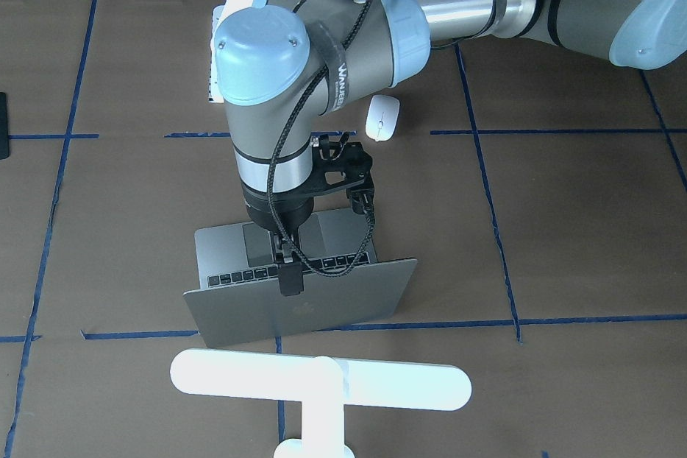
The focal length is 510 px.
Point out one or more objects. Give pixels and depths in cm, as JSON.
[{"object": "white computer mouse", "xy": [383, 110], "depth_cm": 100.7}]
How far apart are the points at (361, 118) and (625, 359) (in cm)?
64.1
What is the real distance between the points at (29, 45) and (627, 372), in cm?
130.1
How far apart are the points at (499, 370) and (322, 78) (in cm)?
59.5
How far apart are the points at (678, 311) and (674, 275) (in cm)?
7.0
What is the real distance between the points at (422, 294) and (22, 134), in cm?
80.8
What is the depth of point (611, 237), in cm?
93.4
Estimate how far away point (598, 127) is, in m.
1.045
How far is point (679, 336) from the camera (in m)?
0.860
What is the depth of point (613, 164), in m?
1.011
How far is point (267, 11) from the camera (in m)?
0.403
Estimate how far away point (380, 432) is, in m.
0.777
